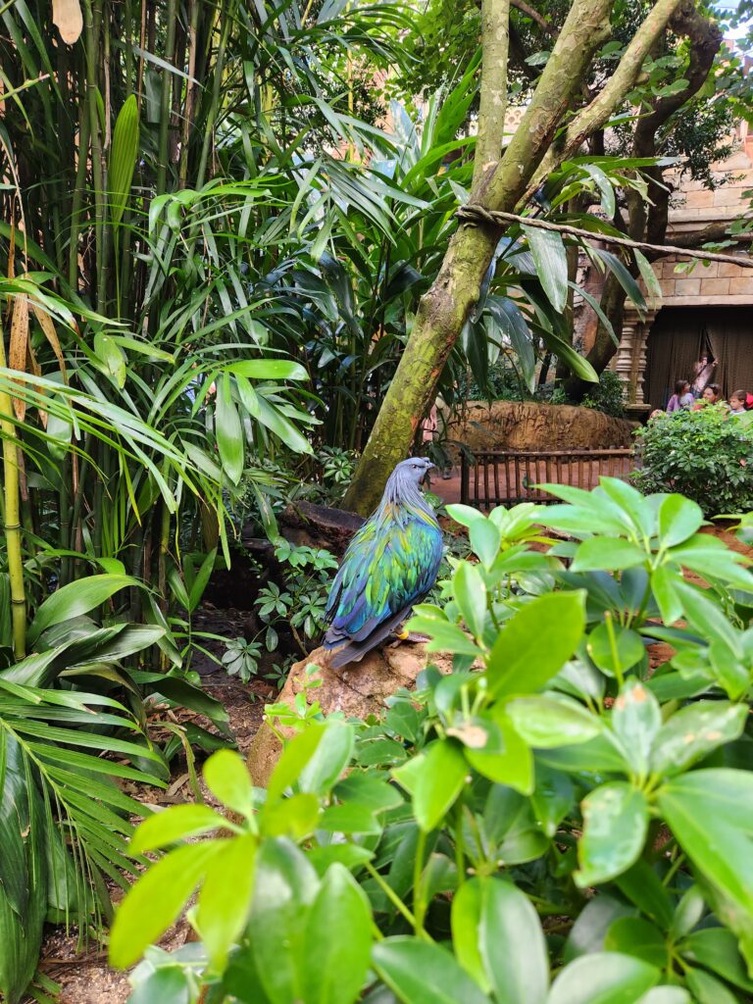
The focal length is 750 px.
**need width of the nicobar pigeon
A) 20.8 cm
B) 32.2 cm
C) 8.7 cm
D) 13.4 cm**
D) 13.4 cm

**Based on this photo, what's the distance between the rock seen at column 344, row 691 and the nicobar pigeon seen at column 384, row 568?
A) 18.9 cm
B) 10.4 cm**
A) 18.9 cm

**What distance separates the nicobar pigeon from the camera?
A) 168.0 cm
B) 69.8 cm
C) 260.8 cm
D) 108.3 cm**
D) 108.3 cm

